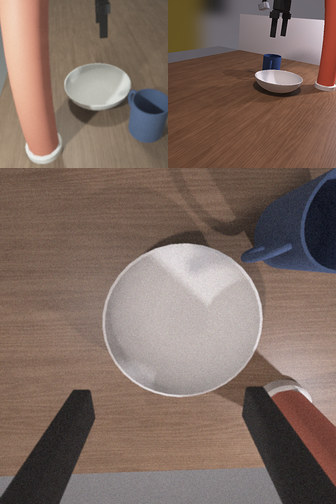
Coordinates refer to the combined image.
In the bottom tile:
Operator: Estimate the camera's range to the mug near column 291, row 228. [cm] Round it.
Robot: 20 centimetres.
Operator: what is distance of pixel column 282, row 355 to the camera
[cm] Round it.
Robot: 34 centimetres.
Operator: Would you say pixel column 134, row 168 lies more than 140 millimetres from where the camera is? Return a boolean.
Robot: True
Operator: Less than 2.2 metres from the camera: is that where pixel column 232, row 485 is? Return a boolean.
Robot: True
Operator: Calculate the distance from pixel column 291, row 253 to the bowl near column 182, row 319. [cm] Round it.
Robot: 16 centimetres.
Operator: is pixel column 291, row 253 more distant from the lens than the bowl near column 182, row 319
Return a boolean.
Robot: False
